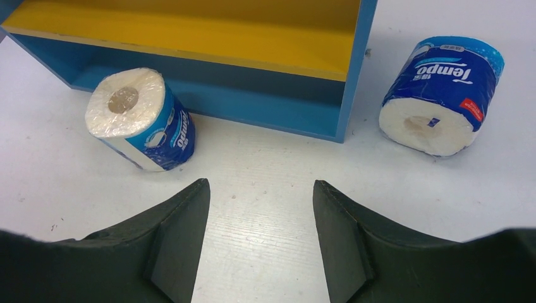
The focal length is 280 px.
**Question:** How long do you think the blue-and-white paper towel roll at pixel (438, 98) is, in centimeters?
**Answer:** roughly 14 cm

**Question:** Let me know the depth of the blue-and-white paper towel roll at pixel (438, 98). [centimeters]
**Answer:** roughly 29 cm

